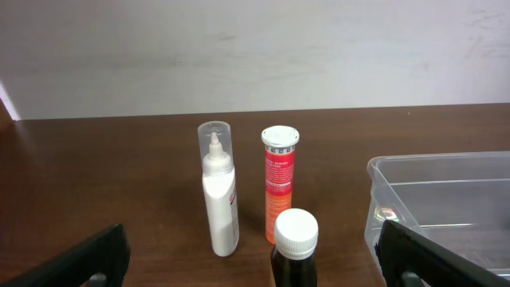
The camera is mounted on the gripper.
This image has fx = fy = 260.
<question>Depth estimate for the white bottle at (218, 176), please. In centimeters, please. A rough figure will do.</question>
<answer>24 centimeters</answer>
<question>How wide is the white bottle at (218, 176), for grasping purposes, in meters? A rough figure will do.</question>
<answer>0.03 meters</answer>
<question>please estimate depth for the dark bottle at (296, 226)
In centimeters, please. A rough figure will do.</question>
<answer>18 centimeters</answer>
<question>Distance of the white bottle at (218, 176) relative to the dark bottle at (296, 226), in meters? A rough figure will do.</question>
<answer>0.10 meters</answer>
